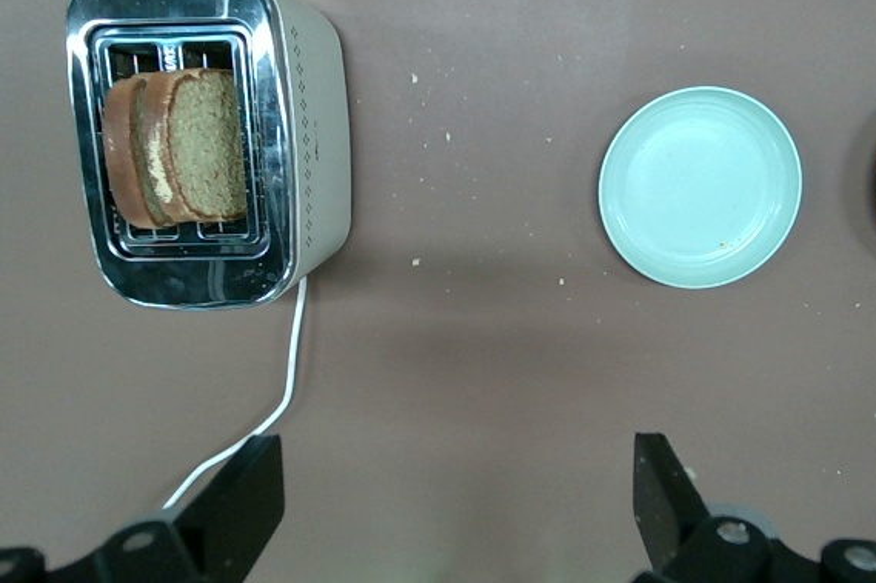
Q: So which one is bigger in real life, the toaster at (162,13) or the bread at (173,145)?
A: The toaster.
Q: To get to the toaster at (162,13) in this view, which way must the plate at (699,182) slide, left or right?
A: Left.
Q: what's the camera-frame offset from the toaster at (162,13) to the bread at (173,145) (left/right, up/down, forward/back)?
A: Right: 0.9 in, down: 3.7 in and back: 1.0 in.
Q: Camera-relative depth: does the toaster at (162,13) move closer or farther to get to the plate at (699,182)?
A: Farther.
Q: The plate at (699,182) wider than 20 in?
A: No.
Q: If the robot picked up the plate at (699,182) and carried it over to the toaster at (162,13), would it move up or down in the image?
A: Up.
